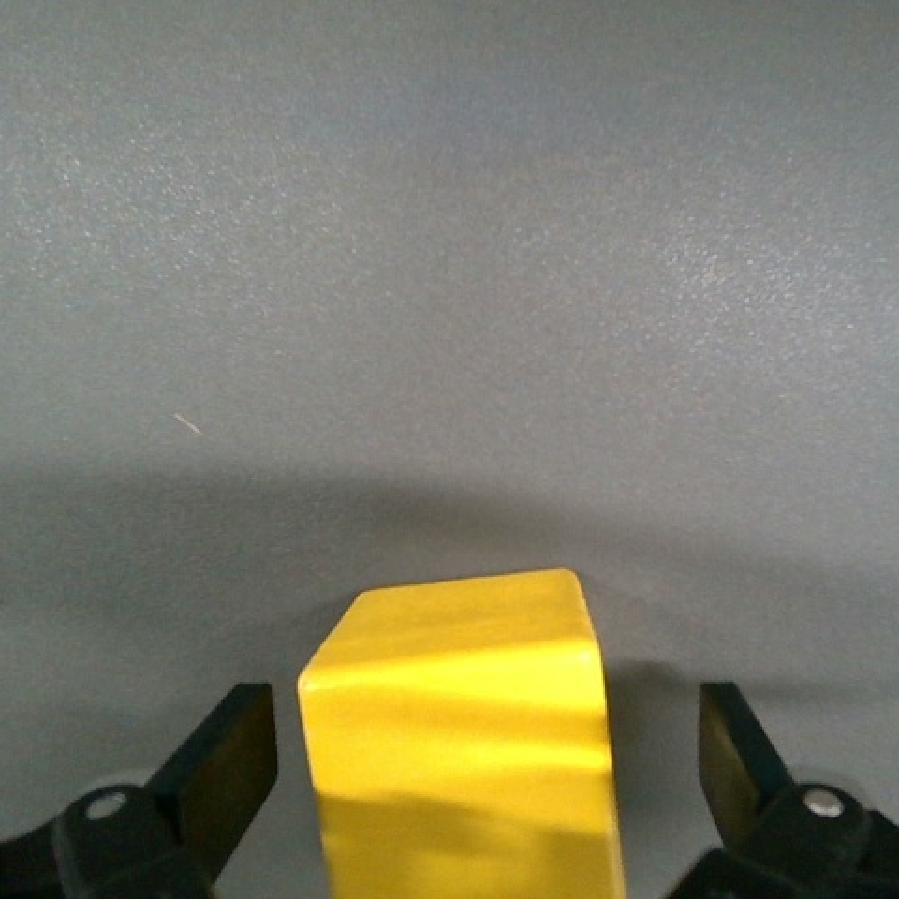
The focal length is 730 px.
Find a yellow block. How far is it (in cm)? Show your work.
Position in the image: (454, 701)
Opposite edges: (312, 763), (608, 731)
Size in pixels = √((608 - 312)² + (763 - 731)²) = 298 px
Actual size ≈ 4.8 cm
Distance = focal length × actual size / size in pixels = 730 × 4.8 / 298 = 11.8 cm
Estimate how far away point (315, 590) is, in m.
0.165
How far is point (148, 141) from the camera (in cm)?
15.7
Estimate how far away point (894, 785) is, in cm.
17.2
